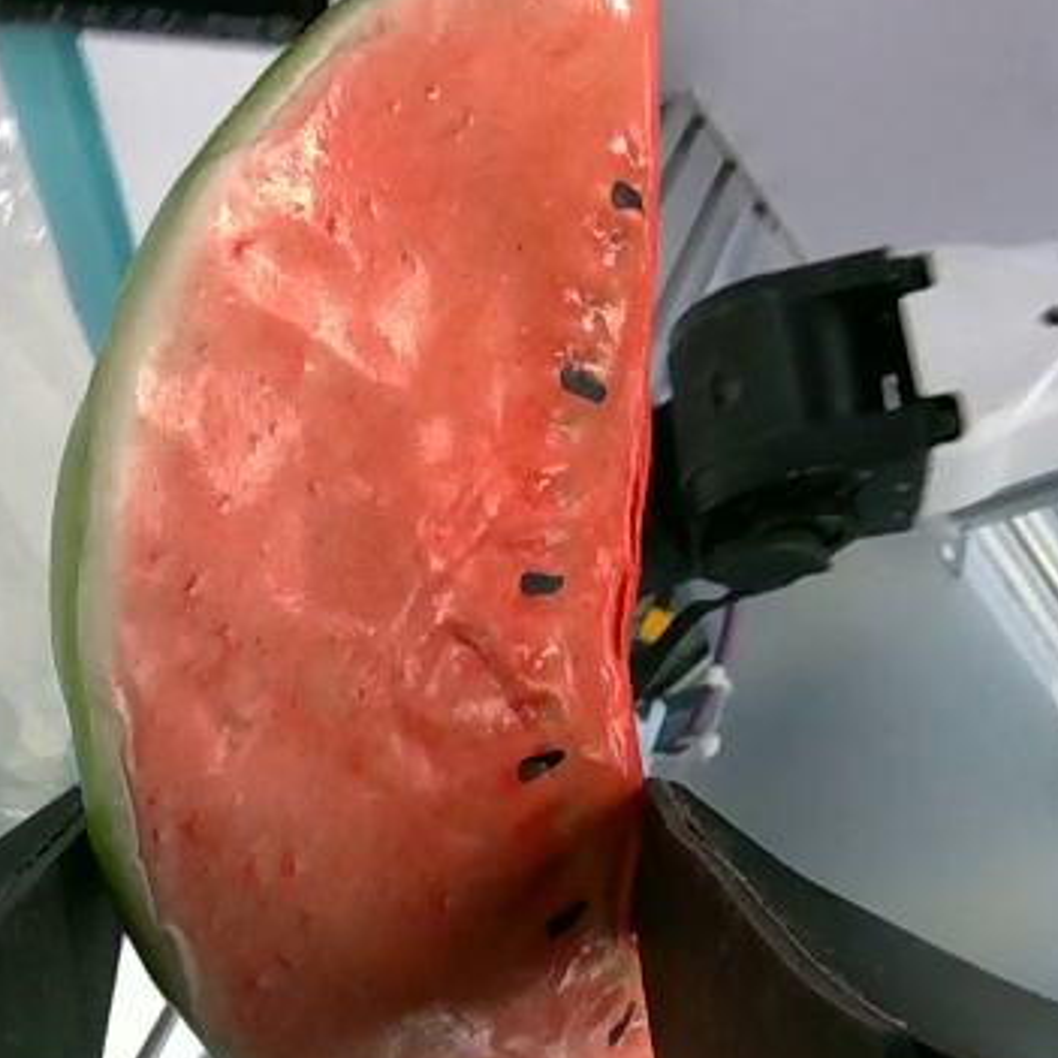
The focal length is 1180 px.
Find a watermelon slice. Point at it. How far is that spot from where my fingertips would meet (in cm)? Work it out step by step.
Where the fingertips would meet: at (375, 813), depth ≈ 14.9 cm
Watermelon slice: at (348, 532), depth ≈ 11.1 cm
Ahead = object depth − fingertip depth = 11.1 − 14.9 = -3.8 cm
Right of the fingertips ≈ -0.3 cm
Down from the fingertips ≈ -3.1 cm
Distance = √(ahead² + right² + down²) = √((-3.8)² + (-0.3)² + (-3.1)²) = 4.9 cm
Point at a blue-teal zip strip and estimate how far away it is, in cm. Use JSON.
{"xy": [40, 64], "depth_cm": 16.7}
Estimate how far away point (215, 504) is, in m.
0.106
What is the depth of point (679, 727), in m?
0.480
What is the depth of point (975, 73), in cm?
57.5
